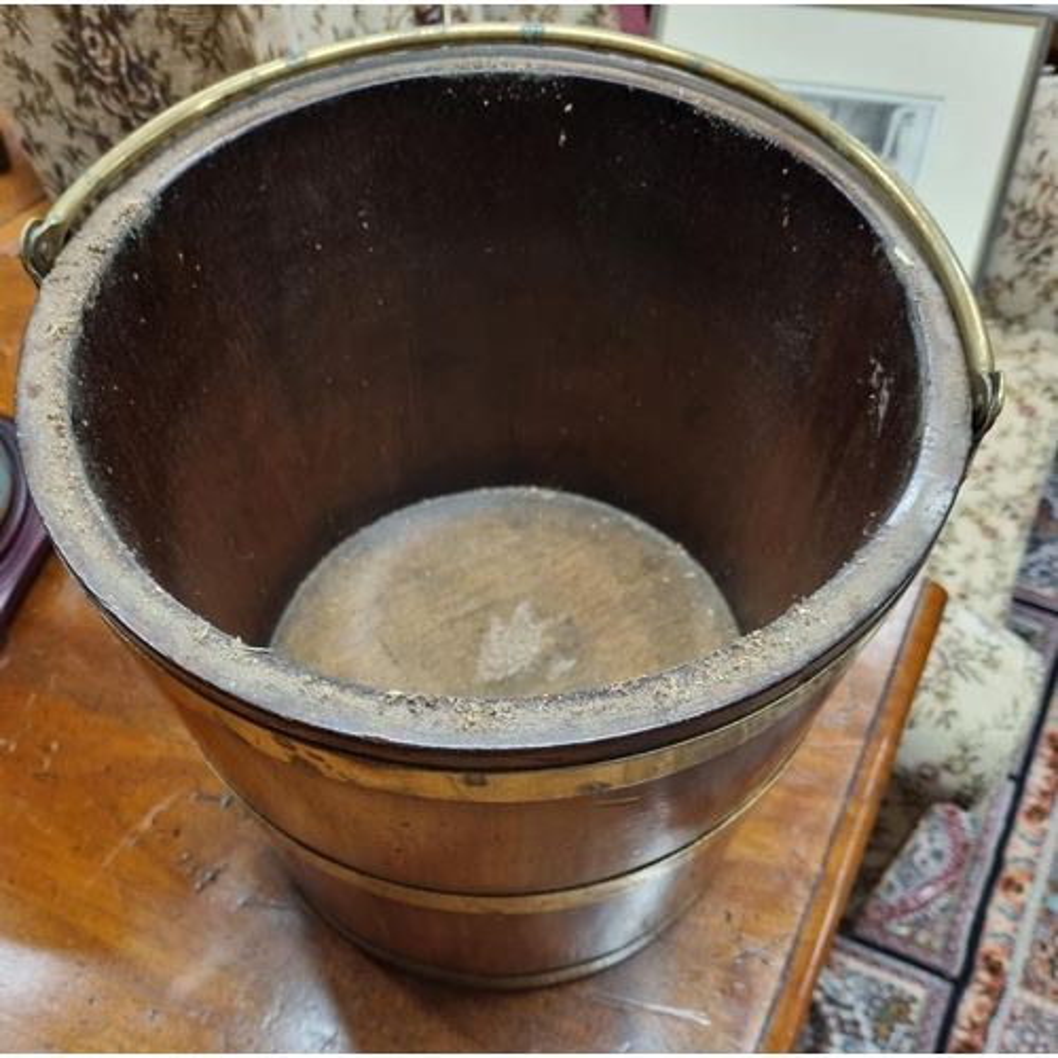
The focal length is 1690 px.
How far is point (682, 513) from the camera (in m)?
0.85
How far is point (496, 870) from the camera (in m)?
0.60
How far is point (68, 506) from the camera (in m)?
0.58
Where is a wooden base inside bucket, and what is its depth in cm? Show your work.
Position in the image: (502, 599)
Endpoints: (286, 612), (722, 595)
Apparent size = √((722 − 286)² + (612 − 595)²) = 436 px
Physical size ≈ 21.7 cm
Distance from the camera = focal length × physical size ÷ apparent size = 1690 × 21.7 ÷ 436 = 84.1 cm
